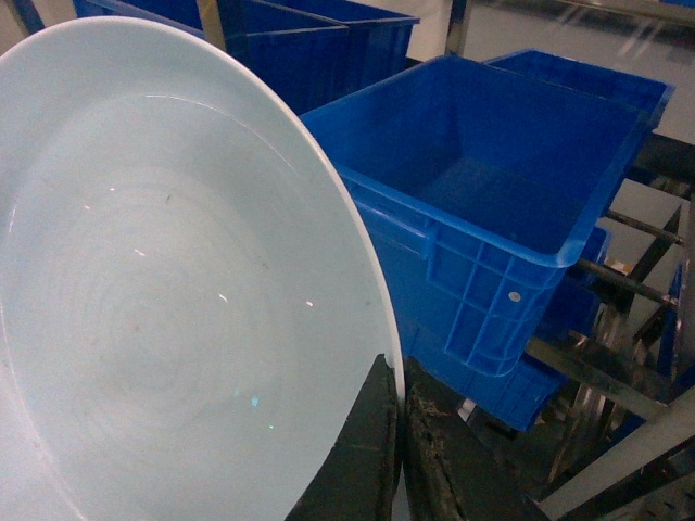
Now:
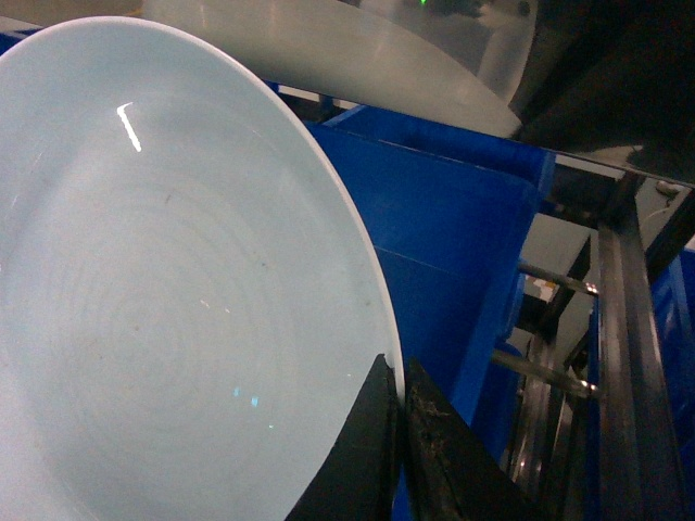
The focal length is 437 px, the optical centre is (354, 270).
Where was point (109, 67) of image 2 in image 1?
moved
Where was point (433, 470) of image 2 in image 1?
on the gripper
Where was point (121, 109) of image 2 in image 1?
moved
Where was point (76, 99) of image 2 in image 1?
moved
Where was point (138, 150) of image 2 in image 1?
moved
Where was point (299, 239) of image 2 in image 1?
moved
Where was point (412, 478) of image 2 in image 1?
on the gripper
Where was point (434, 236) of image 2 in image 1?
[550, 158]
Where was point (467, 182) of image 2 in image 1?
[587, 110]
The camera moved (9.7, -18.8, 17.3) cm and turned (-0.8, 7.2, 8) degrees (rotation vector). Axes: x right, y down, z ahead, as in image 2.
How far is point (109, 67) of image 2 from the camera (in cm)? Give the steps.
Same point in image 1: it moved, so can't triangulate
Estimated depth ≈ 11.6 cm
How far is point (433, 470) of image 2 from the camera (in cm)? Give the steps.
Same point in image 1: it moves with the camera, so can't triangulate
Estimated depth ≈ 7.0 cm
